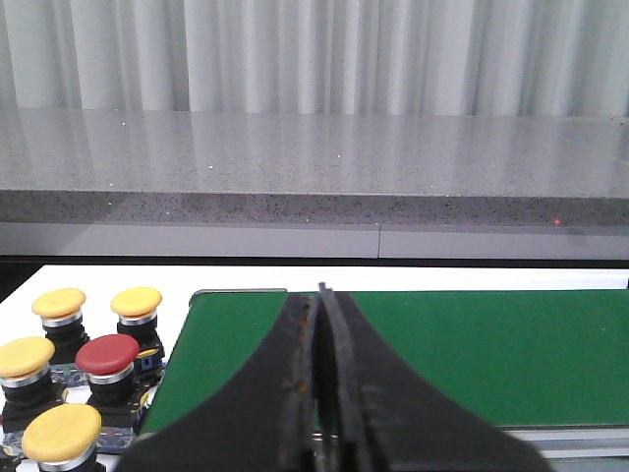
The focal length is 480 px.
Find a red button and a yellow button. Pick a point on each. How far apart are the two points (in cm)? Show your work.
Red button: pixel (108, 354), depth ≈ 31.6 cm
Yellow button: pixel (60, 435), depth ≈ 25.2 cm
Gap across the image ≈ 2.4 cm
Depth gap = 31.6 - 25.2 = 6.4 cm
Distance = sqrt(gap across the image^2 + depth gap^2) = sqrt(2.4^2 + 6.4^2) = 6.8 cm
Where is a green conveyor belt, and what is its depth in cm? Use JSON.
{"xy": [525, 358], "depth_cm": 32.3}
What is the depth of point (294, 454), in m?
0.059
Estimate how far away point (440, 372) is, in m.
0.310
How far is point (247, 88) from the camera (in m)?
1.102
